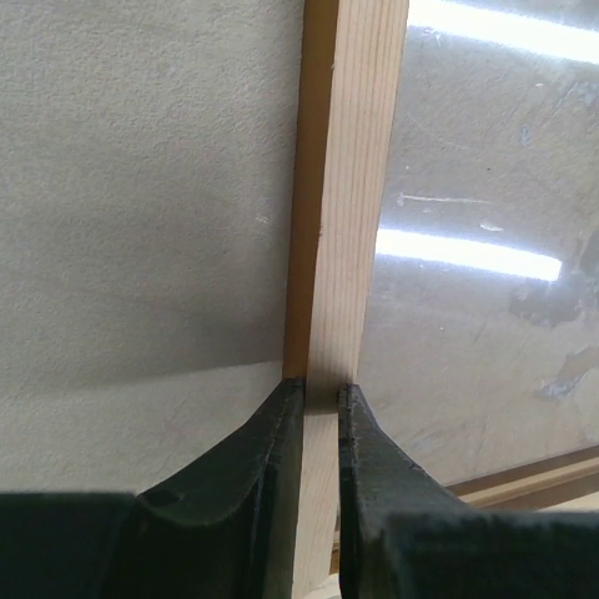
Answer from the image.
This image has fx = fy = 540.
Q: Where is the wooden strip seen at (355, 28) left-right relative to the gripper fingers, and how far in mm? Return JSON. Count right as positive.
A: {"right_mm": 9}
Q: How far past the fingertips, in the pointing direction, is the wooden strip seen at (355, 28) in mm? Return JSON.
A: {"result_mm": 37}
